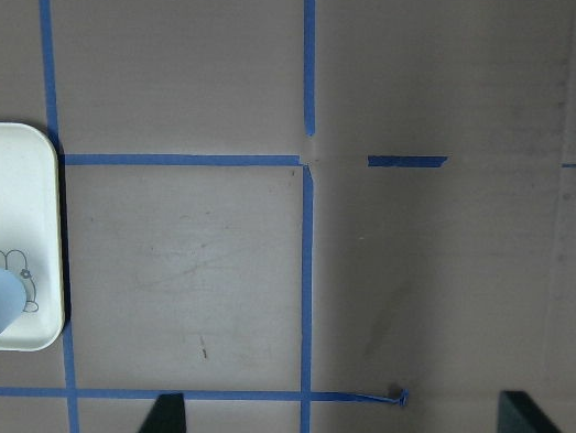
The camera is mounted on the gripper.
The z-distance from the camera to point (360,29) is 0.46 m.
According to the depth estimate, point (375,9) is 0.45 m from the camera.
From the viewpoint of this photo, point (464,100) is 0.46 m away.
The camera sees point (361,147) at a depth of 0.48 m.
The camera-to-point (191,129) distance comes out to 0.48 m.
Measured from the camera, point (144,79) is 0.48 m away.
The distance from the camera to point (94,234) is 0.50 m.
